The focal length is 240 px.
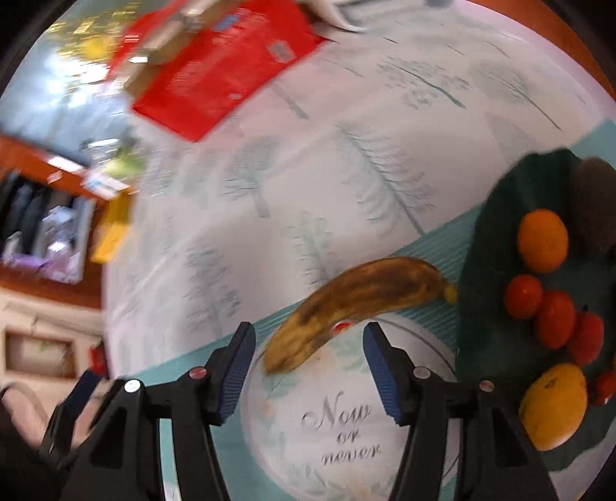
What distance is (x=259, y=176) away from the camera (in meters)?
0.242

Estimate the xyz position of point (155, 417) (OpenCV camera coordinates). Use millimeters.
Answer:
(-57, 57, 59)

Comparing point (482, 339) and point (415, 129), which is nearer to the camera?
point (482, 339)

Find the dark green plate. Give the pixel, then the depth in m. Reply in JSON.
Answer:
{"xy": [485, 270], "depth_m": 0.113}

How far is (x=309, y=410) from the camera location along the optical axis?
165 millimetres

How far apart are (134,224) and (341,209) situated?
1.536 ft

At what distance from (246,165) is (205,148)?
0.133 meters

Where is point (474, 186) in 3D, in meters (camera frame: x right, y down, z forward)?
(0.127, -0.060, 0.140)

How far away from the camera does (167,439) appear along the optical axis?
243 mm

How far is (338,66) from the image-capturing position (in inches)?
9.06

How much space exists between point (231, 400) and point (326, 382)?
0.107 m

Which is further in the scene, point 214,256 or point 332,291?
point 214,256

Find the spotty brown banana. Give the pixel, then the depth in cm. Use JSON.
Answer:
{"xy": [358, 305], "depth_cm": 13.6}

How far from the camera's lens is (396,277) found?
0.428 feet

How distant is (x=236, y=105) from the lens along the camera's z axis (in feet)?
0.988

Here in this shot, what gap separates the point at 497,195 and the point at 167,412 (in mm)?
201

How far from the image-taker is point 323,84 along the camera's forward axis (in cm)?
23.3

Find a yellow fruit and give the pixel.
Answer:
(554, 407)

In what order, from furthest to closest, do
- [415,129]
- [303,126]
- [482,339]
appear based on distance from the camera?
[303,126] → [415,129] → [482,339]

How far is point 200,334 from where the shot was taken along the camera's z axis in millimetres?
237
